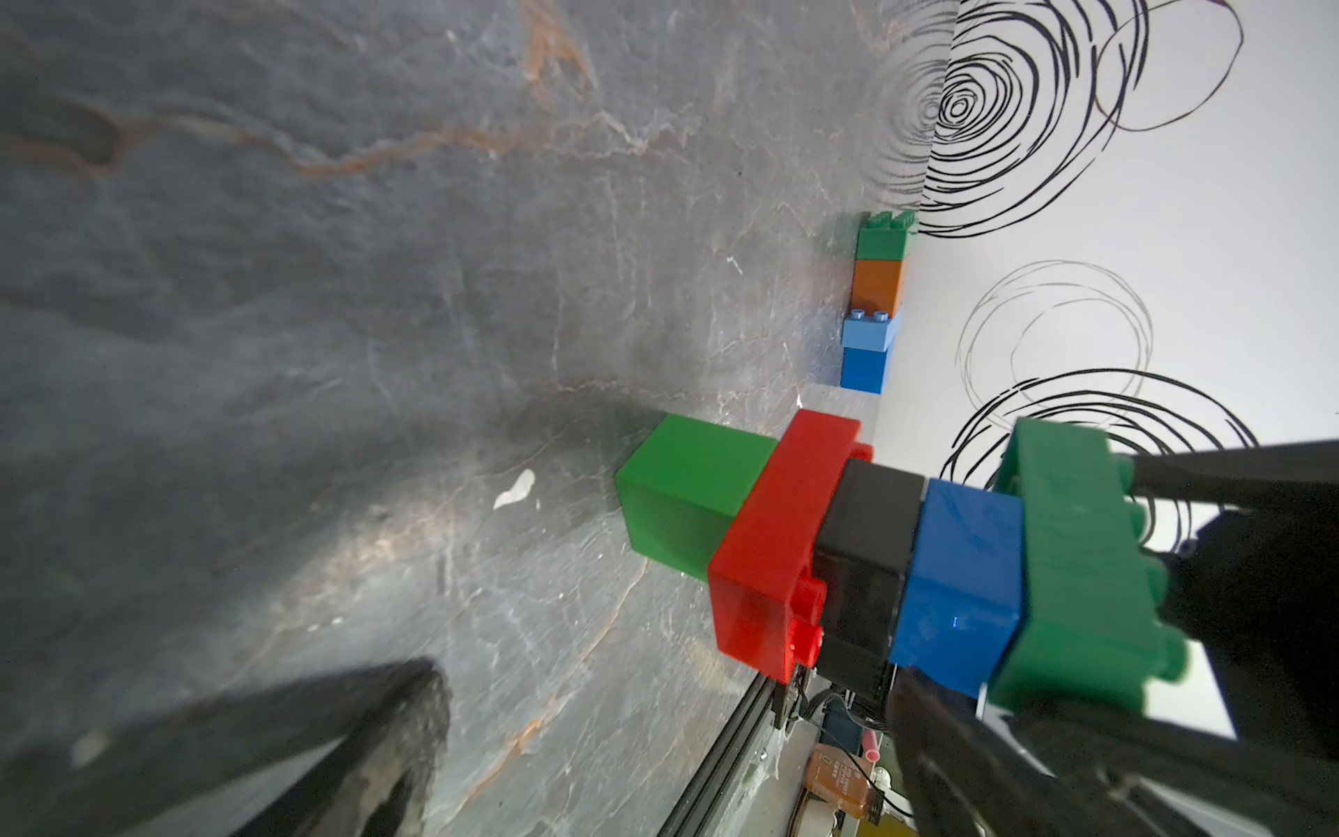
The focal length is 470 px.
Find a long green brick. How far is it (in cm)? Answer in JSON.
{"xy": [685, 480], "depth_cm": 12.7}
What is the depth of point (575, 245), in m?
0.10
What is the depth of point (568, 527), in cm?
12.1
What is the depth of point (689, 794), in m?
0.25
